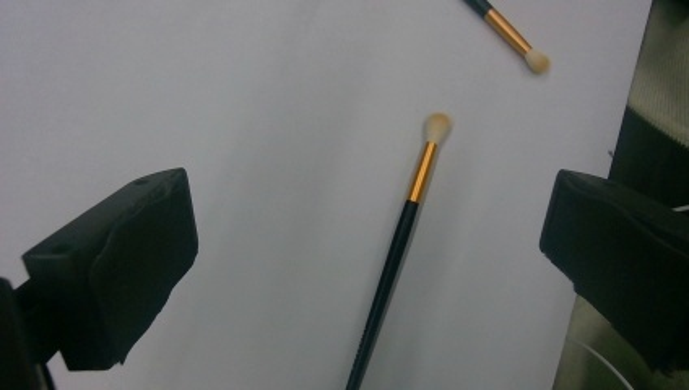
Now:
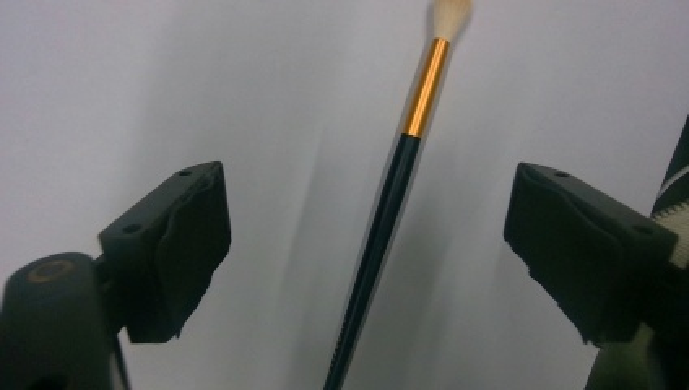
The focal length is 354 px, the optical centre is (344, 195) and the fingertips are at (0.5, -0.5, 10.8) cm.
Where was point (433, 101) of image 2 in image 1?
[427, 180]
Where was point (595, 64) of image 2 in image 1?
[537, 160]
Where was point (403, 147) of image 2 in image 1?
[407, 208]
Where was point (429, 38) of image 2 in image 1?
[424, 141]
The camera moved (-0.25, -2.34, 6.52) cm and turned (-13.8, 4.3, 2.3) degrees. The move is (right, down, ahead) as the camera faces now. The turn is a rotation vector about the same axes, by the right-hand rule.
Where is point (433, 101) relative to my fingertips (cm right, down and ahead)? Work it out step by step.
Match in image 1: (427, 180)
Lens distortion: small
With the camera's turn undone = (427, 180) rotated by (13.8, -4.3, -2.3) degrees = (400, 90)
Parallax in x = 400 - 433 = -33 px
Pixels from centre = 400 - 344 = 56 px
Depth = (focal length * move right - pixels from centre * move ahead) / parallax = (354 * (-0.25) - 56 * 6.52) / (-33) = (-88.5 - 365.12) / (-33) = -453.62 / (-33) = 13.7 cm
Right of the camera = (x - centre x) * depth / focal length = (433 - 344) * 13.7 / 354 = 3.4 cm
Down from the camera = (y - centre y) * depth / focal length = (101 - 195) * 13.7 / 354 = -3.6 cm
Offset = (right, down, depth) - fingertips = (3.4, -3.6, 13.7) - (0.5, -0.5, 10.8) = (2.9, -3.1, 2.9) cm
If I closed now, would that point be between the fingertips? no
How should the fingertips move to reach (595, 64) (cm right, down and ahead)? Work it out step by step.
Match in image 1: (537, 160)
Lens distortion: small
With the camera's turn undone = (537, 160) rotated by (13.8, -4.3, -2.3) degrees = (510, 66)
Parallax in x = 510 - 595 = -85 px
Pixels from centre = 510 - 344 = 166 px
Depth = (focal length * move right - pixels from centre * move ahead) / parallax = (354 * (-0.25) - 166 * 6.52) / (-85) = (-88.5 - 1082.32) / (-85) = -1170.82 / (-85) = 13.8 cm
Right of the camera = (x - centre x) * depth / focal length = (595 - 344) * 13.8 / 354 = 9.8 cm
Down from the camera = (y - centre y) * depth / focal length = (64 - 195) * 13.8 / 354 = -5.1 cm
Offset = (right, down, depth) - fingertips = (9.8, -5.1, 13.8) - (0.5, -0.5, 10.8) = (9.3, -4.6, 3.0) cm
If I closed now, would that point be between the fingertips? no
